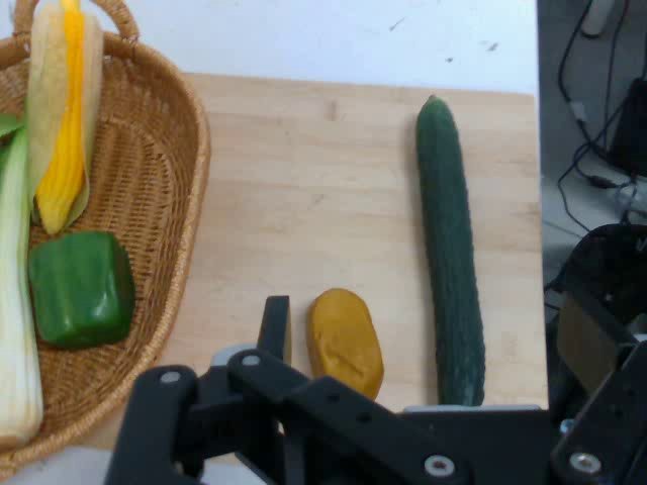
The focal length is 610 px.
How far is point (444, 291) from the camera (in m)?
0.468
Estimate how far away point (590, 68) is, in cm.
160.8
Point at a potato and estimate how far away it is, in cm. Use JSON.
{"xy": [345, 343], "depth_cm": 43.0}
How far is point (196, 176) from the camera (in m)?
0.468
